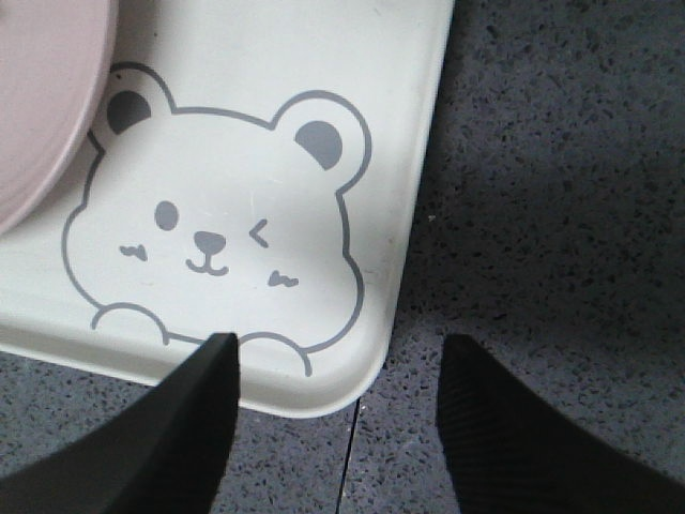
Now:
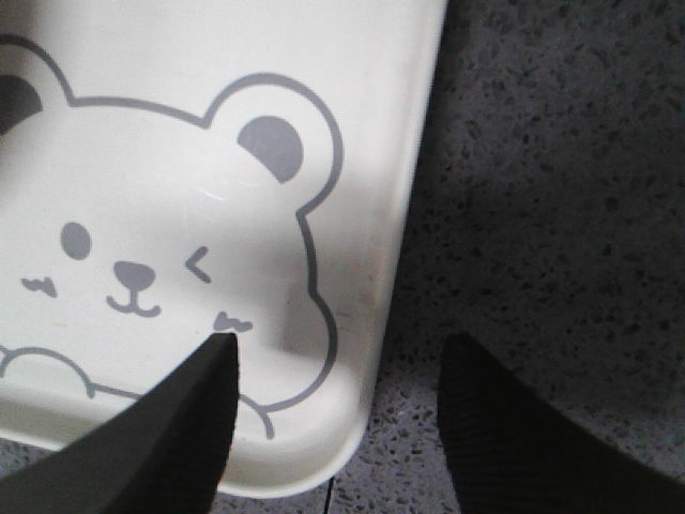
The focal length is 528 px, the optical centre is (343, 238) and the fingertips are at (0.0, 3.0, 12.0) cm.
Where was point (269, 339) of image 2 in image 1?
[310, 292]
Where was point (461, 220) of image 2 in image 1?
[458, 198]
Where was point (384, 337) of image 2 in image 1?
[399, 292]
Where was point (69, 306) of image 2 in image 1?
[155, 268]
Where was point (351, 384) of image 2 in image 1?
[373, 330]
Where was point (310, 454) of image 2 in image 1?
[340, 385]
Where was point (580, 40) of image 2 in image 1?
[540, 68]
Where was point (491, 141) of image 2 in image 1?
[479, 140]
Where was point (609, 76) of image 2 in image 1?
[561, 94]
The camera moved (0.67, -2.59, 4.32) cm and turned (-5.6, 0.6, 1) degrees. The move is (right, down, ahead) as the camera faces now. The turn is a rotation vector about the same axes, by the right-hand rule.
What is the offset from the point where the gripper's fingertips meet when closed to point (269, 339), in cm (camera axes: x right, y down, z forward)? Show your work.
Same point in image 1: (310, 292)
Lens distortion: small
Without the rotation = (310, 292) rotated by (5.6, -0.6, -1) degrees = (305, 241)
Shift in y = 241 - 339 = -98 px
Pixels from centre = 241 - 238 = 3 px
Depth = (focal length · move down - pixels from centre · move ahead) / shift = (528 · (-2.59) - 3 · 4.32) / (-98) = (-1367.52 - 12.96) / (-98) = -1380.48 / (-98) = 14.1 cm
Right of the camera = (x - centre x) · depth / focal length = (269 - 343) · 14.1 / 528 = -2.0 cm
Down from the camera = (y - centre y) · depth / focal length = (339 - 238) · 14.1 / 528 = 2.7 cm
From the fingertips = (right, down, depth) - fingertips = (-2.0, 2.7, 14.1) - (0.0, 3.0, 12.0) = (-2.0, -0.3, 2.1) cm
Would the fingertips close on that exact spot? no
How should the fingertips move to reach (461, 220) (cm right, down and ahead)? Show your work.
Same point in image 1: (458, 198)
Lens distortion: small
Without the rotation = (458, 198) rotated by (5.6, -0.6, -1) degrees = (452, 144)
Shift in y = 144 - 220 = -76 px
Pixels from centre = 144 - 238 = -94 px
Depth = (focal length · move down - pixels from centre · move ahead) / shift = (528 · (-2.59) - (-94) · 4.32) / (-76) = (-1367.52 - (-406.08)) / (-76) = -961.44 / (-76) = 12.7 cm
Right of the camera = (x - centre x) · depth / focal length = (461 - 343) · 12.7 / 528 = 2.8 cm
Down from the camera = (y - centre y) · depth / focal length = (220 - 238) · 12.7 / 528 = -0.4 cm
From the fingertips = (right, down, depth) - fingertips = (2.8, -0.4, 12.7) - (0.0, 3.0, 12.0) = (2.8, -3.4, 0.7) cm
Would the fingertips close on that exact spot? no
